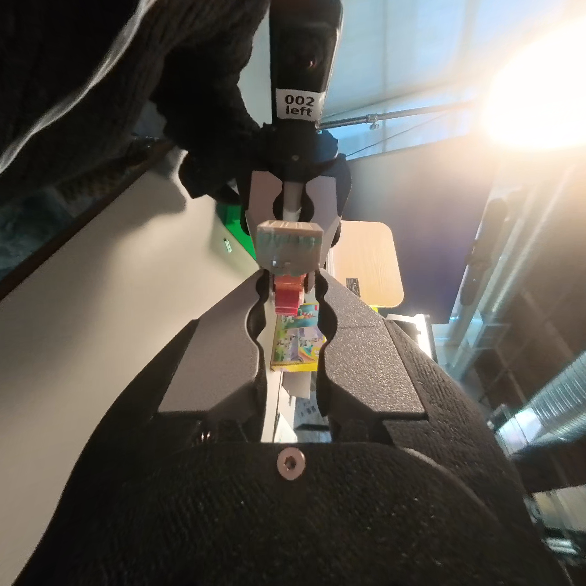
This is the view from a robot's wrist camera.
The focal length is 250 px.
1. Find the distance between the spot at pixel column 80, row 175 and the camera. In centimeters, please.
about 27.6cm
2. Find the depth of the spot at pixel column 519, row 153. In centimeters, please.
about 225.6cm
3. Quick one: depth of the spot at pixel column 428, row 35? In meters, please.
about 2.071m
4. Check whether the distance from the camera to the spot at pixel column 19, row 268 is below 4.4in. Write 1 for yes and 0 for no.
0
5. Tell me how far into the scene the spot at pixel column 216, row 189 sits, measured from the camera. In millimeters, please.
about 287mm
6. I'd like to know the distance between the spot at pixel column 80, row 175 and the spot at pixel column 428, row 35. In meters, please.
about 3.046m
